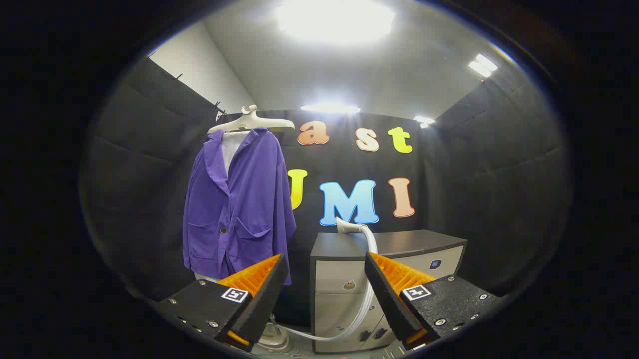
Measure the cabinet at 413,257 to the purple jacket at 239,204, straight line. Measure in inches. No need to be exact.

around 21in

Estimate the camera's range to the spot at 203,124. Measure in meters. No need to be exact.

around 0.97m

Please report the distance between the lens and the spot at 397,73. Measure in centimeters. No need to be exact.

around 166cm

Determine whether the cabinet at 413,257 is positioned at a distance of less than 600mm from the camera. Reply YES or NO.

YES

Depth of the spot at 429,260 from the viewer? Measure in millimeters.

around 370mm

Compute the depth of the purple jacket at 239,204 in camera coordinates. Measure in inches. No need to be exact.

around 17in

